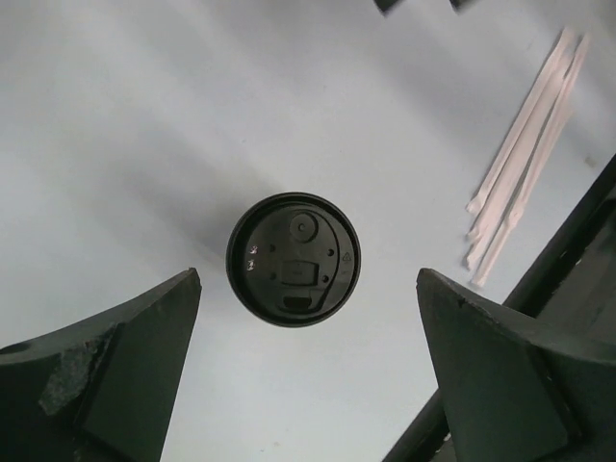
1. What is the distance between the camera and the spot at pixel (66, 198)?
Around 291mm
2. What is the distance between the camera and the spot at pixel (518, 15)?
Around 395mm
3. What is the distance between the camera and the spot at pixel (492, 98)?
Around 388mm
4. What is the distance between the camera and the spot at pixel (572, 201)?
Around 416mm
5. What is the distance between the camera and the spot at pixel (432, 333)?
Around 131mm
